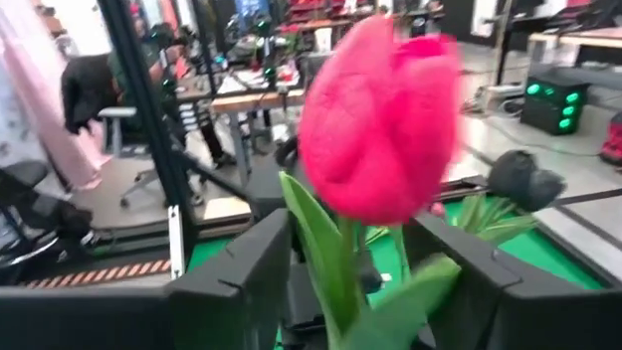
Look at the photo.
Is it the point at (533, 191) or the point at (500, 288) that's closer to the camera?
A. the point at (500, 288) B. the point at (533, 191)
=> A
From the camera, how far is the red tulip at (378, 114)?
A. 12.2 centimeters B. 7.2 centimeters
=> B
Say the depth of the point at (226, 159).
A. 285.2 centimeters B. 153.5 centimeters
=> A
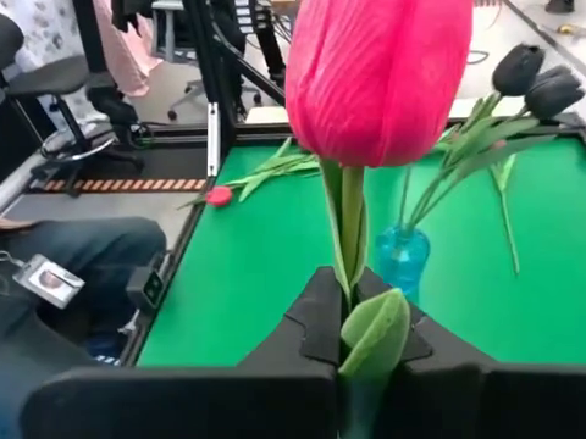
Is it the leaf at (375, 335) or the point at (293, 285) that's closer to the camera?
A. the leaf at (375, 335) B. the point at (293, 285)
=> A
From the camera, how far is the red flower at (379, 73)?
A. 3.5 centimeters B. 7.6 centimeters
=> B
Say the depth of the point at (48, 79).
A. 98.2 centimeters B. 148.7 centimeters C. 225.3 centimeters D. 64.8 centimeters
=> C
